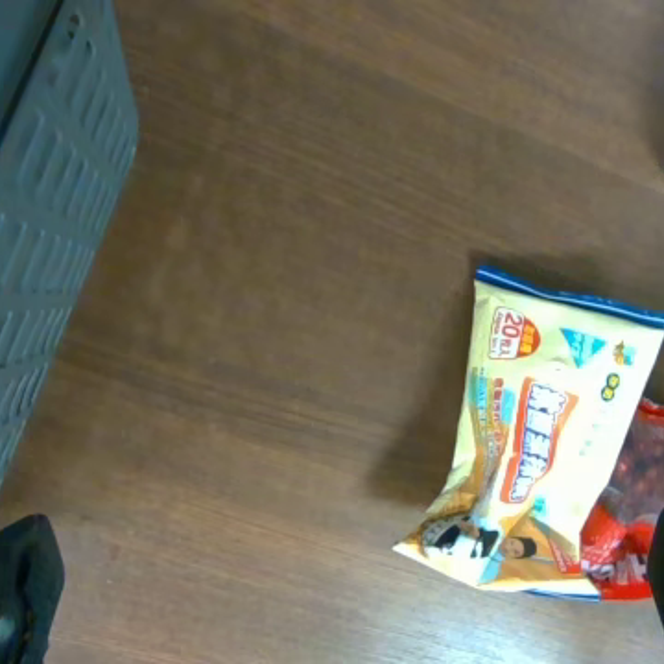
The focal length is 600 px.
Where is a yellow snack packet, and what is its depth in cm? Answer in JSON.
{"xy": [565, 347], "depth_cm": 41.8}
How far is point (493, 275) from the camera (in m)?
0.433
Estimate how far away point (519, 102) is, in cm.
45.0
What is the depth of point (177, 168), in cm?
41.5
